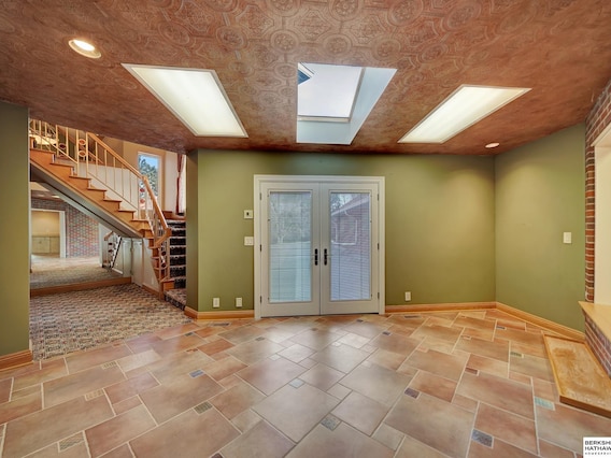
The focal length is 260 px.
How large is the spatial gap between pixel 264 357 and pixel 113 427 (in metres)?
1.20

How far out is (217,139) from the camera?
3.26 m

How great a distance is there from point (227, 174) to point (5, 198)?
82.2 inches

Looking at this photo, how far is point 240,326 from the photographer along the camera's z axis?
11.3ft

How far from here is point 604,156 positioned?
2341 millimetres

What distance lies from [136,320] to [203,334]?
1.26 meters

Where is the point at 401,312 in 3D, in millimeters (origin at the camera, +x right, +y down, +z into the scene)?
(1474, 1265, 3826)

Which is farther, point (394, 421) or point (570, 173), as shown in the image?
point (570, 173)

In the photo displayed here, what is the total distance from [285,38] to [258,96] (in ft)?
2.35

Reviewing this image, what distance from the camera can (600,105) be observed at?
215cm

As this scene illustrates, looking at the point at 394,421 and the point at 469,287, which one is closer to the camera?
the point at 394,421

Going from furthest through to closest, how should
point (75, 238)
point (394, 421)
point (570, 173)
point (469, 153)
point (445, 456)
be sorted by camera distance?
1. point (75, 238)
2. point (469, 153)
3. point (570, 173)
4. point (394, 421)
5. point (445, 456)

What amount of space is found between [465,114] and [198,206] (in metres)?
3.49

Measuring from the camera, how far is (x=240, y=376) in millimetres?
2278

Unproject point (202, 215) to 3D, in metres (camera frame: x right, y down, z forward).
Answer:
(-1.43, -0.19, 3.70)

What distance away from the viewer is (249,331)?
3265 millimetres

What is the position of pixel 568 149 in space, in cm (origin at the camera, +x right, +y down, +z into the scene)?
(300, -90, 276)

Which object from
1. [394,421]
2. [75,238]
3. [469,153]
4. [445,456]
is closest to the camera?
[445,456]

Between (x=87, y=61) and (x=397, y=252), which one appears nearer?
(x=87, y=61)

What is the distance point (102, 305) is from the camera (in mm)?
4502

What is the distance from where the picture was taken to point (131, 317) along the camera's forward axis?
387cm

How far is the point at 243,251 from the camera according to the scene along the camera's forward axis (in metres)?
3.76

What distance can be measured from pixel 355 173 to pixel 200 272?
8.67 ft
